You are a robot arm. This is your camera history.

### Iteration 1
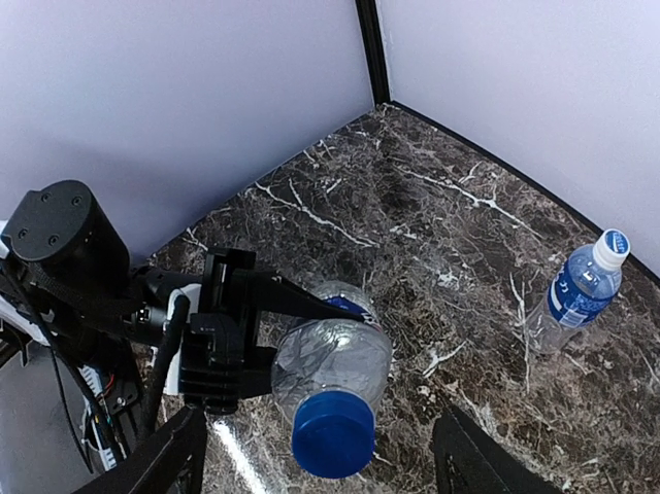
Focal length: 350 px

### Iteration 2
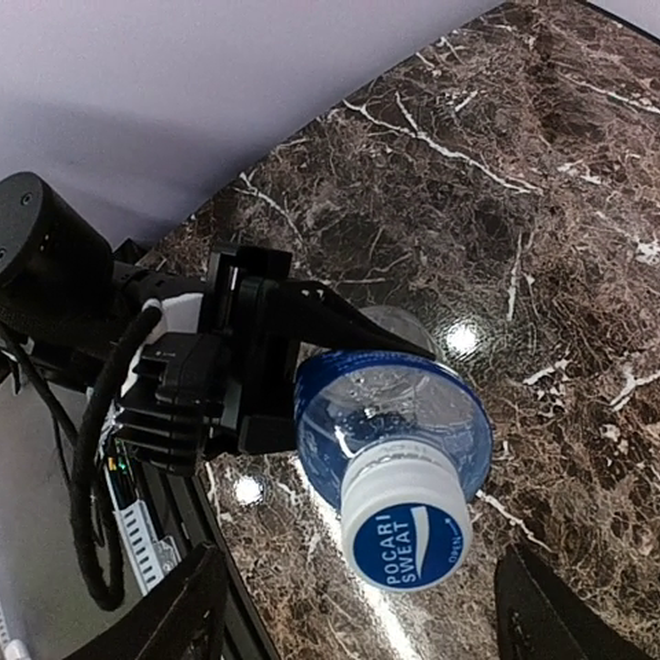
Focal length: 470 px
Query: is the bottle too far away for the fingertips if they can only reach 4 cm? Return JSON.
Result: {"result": false}
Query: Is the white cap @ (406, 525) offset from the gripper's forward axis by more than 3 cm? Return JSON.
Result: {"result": false}
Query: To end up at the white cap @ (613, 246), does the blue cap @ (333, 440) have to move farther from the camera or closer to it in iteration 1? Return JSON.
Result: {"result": "farther"}
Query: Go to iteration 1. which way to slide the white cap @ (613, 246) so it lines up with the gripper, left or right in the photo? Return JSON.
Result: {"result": "left"}
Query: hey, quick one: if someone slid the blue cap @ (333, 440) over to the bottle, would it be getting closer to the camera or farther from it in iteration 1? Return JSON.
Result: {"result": "farther"}
